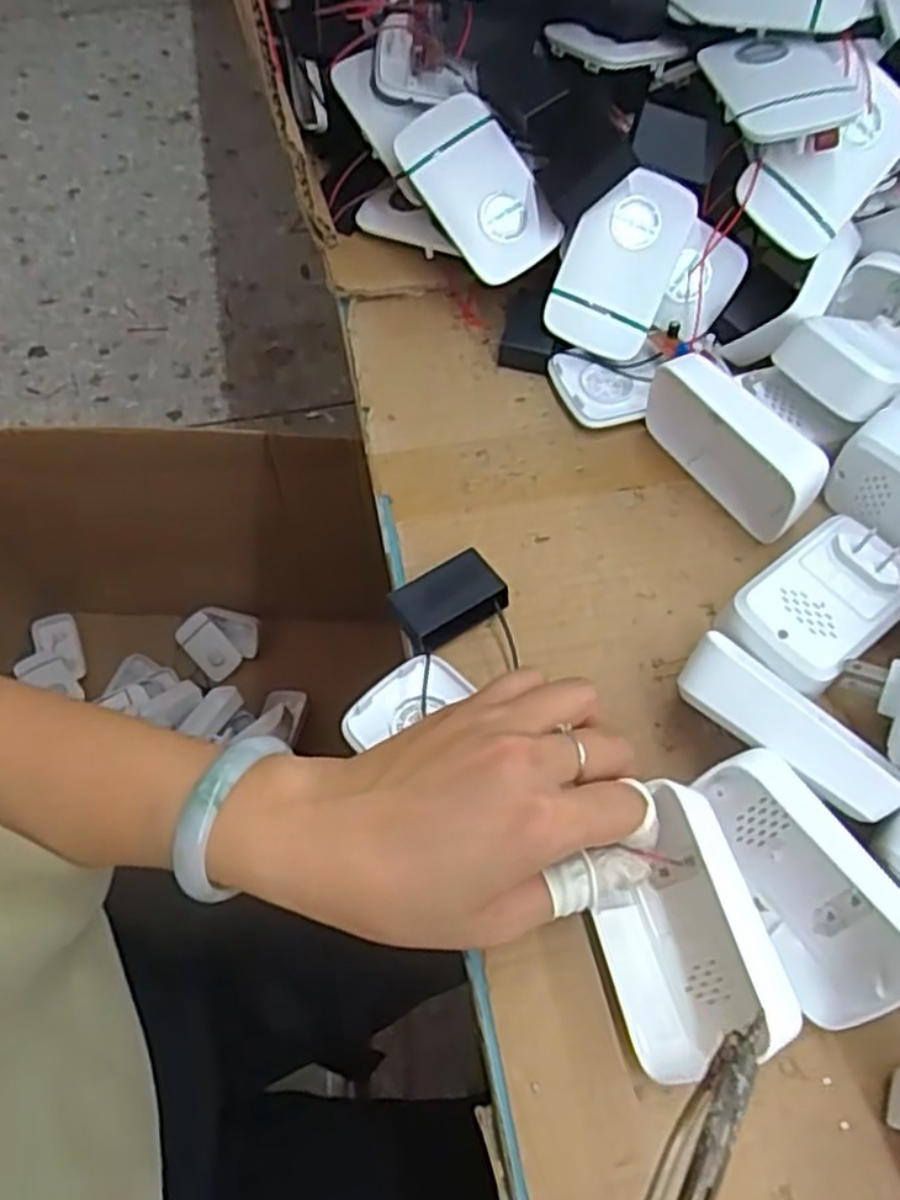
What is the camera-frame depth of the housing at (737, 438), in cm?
40.9
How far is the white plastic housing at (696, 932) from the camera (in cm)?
30.2
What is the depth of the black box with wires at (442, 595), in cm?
38.2
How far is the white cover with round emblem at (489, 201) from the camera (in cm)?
44.9
